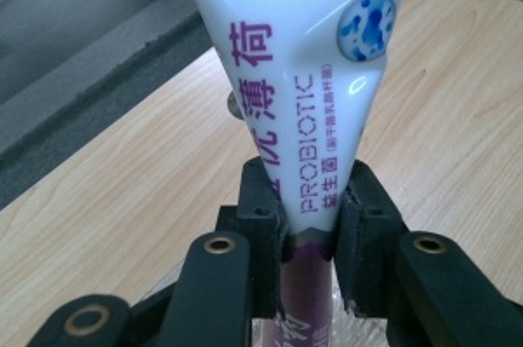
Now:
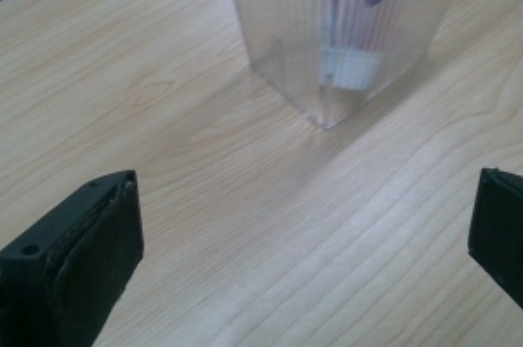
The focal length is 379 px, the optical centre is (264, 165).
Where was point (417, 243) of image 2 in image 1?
out of view
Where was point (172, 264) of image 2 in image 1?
out of view
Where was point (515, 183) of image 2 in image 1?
on the gripper
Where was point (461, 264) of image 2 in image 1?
out of view
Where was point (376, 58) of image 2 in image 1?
out of view
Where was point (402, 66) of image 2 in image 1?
out of view
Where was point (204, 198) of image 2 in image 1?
out of view
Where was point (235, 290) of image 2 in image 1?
out of view
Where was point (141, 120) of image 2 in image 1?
out of view
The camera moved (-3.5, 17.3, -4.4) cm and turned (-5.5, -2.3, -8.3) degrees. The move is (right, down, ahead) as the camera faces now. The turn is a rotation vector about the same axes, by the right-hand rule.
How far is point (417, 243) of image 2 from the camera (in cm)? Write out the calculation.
Same point in image 1: out of view, so can't triangulate
Depth by eye ≈ 19.7 cm
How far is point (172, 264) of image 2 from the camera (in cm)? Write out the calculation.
Same point in image 1: out of view, so can't triangulate
Depth by eye ≈ 20.3 cm
